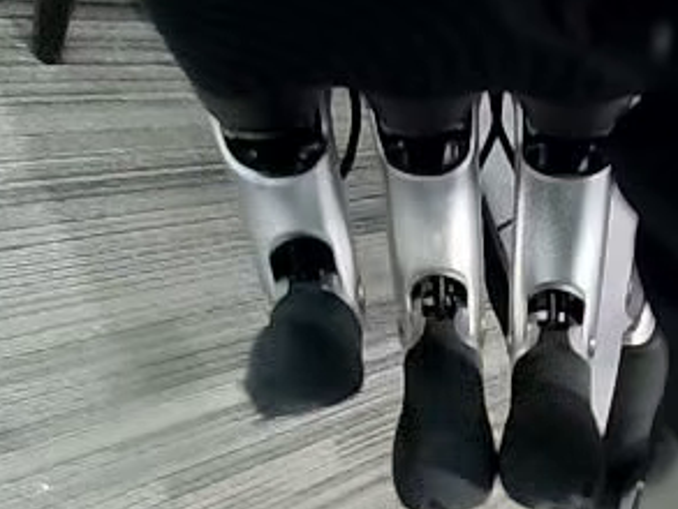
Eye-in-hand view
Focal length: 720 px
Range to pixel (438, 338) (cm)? 14.5 cm
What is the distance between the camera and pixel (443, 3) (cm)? 7.6 cm
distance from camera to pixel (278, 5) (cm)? 8.5 cm
